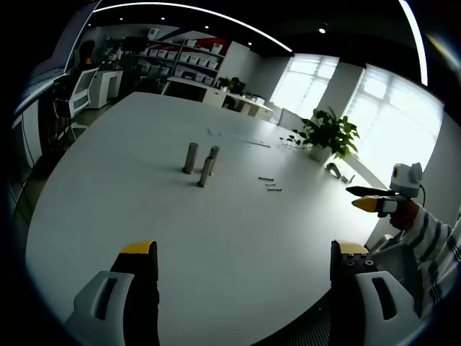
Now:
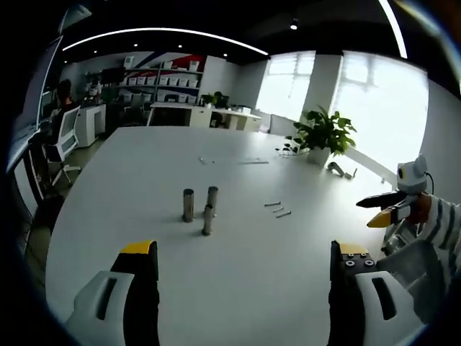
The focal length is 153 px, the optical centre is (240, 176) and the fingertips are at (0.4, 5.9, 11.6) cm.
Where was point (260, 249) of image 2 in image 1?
[247, 210]
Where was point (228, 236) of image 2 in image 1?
[220, 193]
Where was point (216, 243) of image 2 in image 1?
[209, 195]
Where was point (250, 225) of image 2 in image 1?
[242, 189]
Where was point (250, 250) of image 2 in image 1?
[238, 209]
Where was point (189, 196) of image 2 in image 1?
[194, 149]
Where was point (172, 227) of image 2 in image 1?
[171, 175]
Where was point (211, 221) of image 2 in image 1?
[207, 176]
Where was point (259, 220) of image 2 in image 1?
[251, 189]
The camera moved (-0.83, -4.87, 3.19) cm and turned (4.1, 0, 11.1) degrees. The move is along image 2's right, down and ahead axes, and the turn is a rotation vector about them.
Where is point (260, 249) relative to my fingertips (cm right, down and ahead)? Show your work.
Match in image 1: (247, 210)
Lens distortion: too large to triangulate
Depth by eye ~ 25.4 cm
Right of the camera ~ 3.6 cm
Down from the camera ~ 13.2 cm
Offset = (right, down, depth) - fingertips = (3.6, 13.2, 25.4) - (0.4, 5.9, 11.6) = (3.2, 7.3, 13.8) cm
Between the fingers? no
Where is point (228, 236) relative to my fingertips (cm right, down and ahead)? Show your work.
Match in image 1: (220, 193)
Lens distortion: too large to triangulate
Depth by eye ~ 26.6 cm
Right of the camera ~ -2.2 cm
Down from the camera ~ 11.1 cm
Offset = (right, down, depth) - fingertips = (-2.2, 11.1, 26.6) - (0.4, 5.9, 11.6) = (-2.6, 5.2, 15.0) cm
Between the fingers? no
